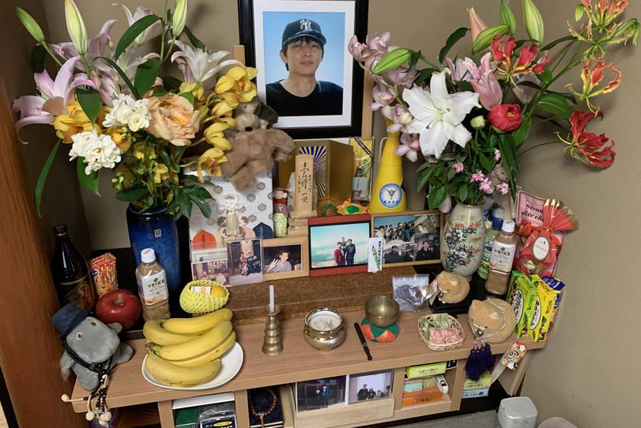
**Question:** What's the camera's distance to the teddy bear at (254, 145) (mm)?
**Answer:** roughly 1401 mm

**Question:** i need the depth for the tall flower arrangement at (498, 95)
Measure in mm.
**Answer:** roughly 1330 mm

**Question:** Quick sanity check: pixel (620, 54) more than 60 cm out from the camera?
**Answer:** yes

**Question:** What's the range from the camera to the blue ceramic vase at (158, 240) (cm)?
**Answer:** roughly 141.6 cm

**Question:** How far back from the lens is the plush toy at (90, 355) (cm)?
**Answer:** roughly 126.8 cm

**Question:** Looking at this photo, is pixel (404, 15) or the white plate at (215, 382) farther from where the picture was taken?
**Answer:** pixel (404, 15)

